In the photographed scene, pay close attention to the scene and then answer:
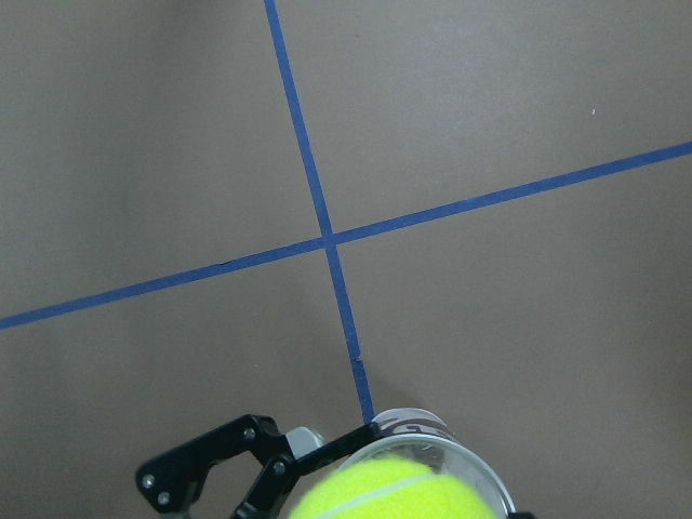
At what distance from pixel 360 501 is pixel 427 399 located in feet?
0.965

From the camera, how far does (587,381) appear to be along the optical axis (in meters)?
0.389

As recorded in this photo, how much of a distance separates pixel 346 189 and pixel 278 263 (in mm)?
88

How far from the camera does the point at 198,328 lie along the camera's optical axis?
0.430 m

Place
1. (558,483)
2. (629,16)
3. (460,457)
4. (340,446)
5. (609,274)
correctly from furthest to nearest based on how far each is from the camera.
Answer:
1. (629,16)
2. (609,274)
3. (558,483)
4. (340,446)
5. (460,457)

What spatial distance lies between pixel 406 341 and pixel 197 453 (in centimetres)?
20.8

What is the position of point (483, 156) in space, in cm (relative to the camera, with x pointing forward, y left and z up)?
(43.3, -11.9, 8.8)

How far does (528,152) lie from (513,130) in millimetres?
24

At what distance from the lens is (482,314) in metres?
0.407

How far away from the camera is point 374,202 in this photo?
435mm

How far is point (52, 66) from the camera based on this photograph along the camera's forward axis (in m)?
0.499

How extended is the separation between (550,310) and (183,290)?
1.019 feet

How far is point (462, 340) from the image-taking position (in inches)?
15.94

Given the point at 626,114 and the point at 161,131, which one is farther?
the point at 161,131

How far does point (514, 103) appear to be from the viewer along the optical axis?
439mm

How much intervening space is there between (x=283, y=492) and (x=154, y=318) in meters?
0.252

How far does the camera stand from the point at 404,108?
449 mm

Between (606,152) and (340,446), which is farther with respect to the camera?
(606,152)

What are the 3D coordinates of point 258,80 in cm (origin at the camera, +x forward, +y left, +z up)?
(47.1, 8.2, 16.7)

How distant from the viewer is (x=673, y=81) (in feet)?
1.405

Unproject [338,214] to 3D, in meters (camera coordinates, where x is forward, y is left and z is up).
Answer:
(0.436, 0.006, 0.038)

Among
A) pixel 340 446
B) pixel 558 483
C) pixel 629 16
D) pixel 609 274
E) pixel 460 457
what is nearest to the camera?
pixel 460 457

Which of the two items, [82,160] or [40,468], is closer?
[40,468]
